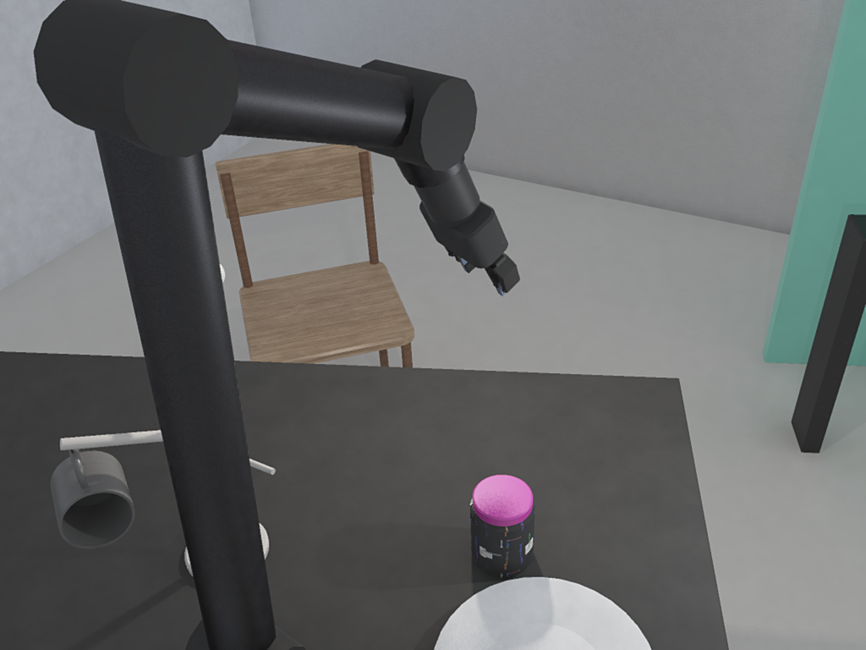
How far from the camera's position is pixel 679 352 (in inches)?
112.86

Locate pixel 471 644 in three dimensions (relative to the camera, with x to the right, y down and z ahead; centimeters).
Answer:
(4.6, 38.5, 101.6)

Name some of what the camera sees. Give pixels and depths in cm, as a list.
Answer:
- jar (502, 526): 104.3 cm

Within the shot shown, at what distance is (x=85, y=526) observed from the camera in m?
1.01

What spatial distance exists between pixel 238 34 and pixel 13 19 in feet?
4.08

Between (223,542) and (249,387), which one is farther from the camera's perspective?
(249,387)

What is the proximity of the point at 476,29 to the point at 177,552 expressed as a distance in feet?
9.88

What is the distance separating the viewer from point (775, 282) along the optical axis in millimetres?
3184

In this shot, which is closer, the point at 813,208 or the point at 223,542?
the point at 223,542

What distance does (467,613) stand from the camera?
1.04 meters

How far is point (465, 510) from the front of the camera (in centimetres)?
119.9

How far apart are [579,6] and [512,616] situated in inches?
113.97

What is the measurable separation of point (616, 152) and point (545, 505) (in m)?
2.72

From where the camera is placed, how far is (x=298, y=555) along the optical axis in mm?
1148

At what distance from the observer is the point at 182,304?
635 mm

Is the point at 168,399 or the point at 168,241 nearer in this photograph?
the point at 168,241

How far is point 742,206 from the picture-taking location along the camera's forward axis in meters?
3.50

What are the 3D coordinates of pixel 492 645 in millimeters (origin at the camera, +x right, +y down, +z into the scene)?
(72, 388, 1020)
